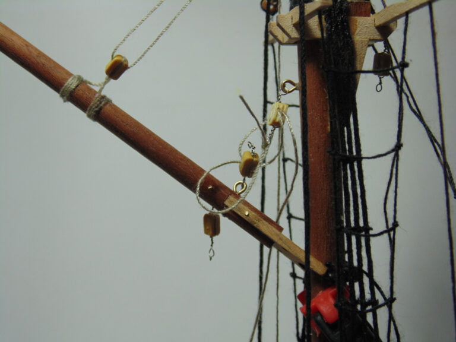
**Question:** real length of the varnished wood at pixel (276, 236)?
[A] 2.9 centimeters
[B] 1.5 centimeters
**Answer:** A

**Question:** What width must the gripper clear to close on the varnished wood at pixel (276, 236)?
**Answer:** 0.3 centimeters

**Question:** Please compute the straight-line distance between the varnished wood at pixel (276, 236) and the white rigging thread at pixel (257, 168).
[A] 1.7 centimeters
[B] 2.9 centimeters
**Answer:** A

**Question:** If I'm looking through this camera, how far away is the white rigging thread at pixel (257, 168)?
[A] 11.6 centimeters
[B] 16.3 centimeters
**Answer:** B

